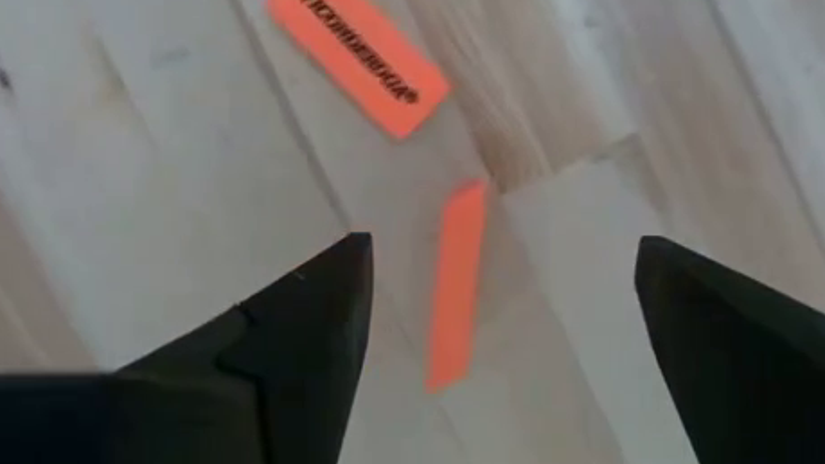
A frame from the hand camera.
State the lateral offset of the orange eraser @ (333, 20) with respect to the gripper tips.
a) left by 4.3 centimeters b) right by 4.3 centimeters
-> a
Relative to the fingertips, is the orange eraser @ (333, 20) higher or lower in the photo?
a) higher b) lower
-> a
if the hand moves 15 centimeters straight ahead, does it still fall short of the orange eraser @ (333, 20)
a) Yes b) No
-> b
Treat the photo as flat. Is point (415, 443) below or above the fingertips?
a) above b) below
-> b
